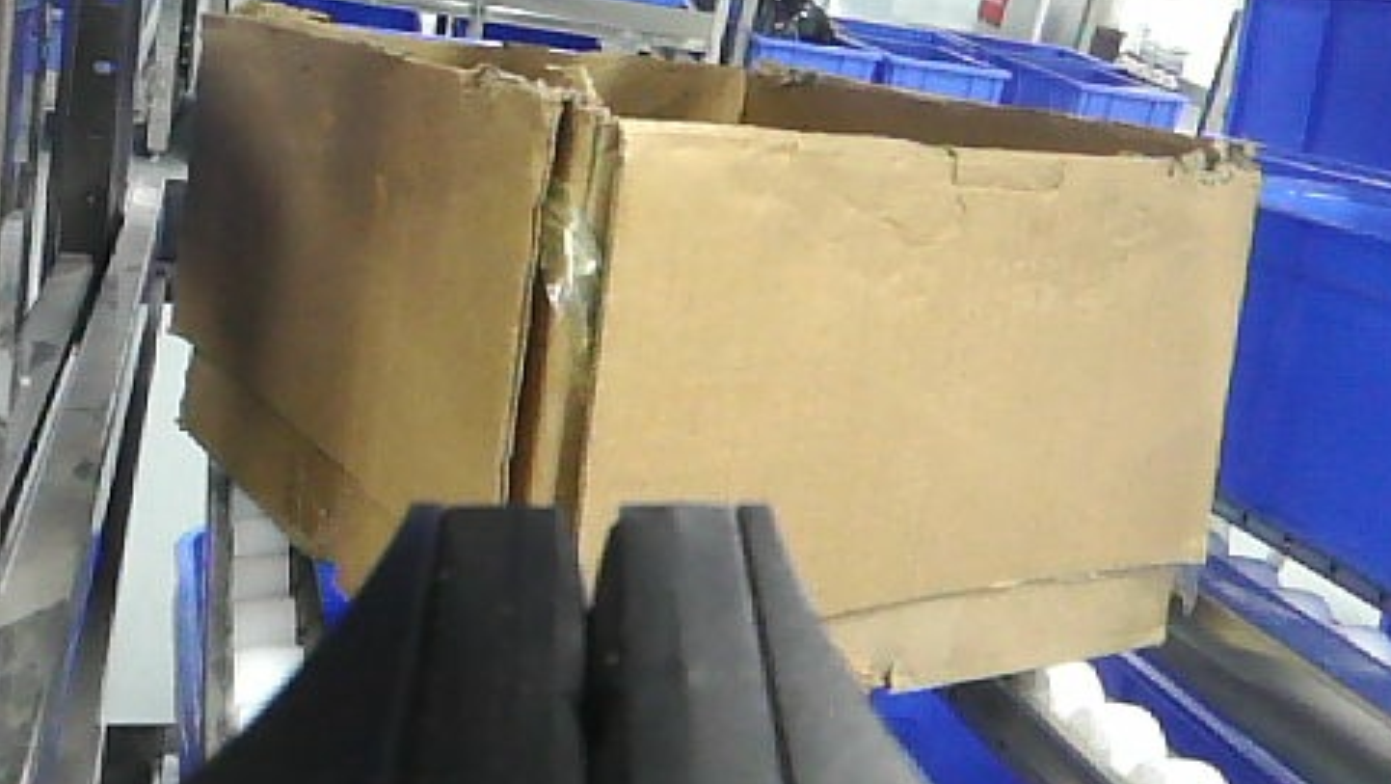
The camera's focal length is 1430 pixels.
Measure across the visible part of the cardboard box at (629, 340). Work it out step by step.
Actual size ~ 44.3 cm
Edge pixels: (184, 267), (1219, 438)
Size in the image = sqrt((1219 - 184)**2 + (438 - 267)**2) = 1049 px
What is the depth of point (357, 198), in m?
0.496
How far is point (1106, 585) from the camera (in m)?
0.556
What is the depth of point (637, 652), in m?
0.089
